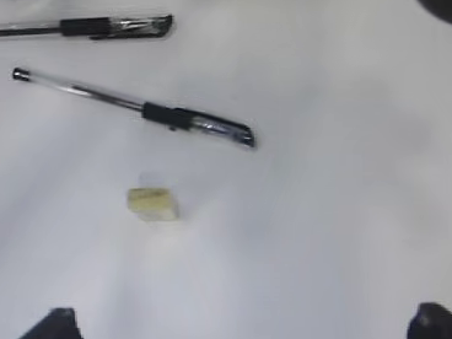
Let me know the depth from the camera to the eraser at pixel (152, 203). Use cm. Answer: 31.9 centimeters
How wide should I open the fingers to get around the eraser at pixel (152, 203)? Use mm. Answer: 26 millimeters
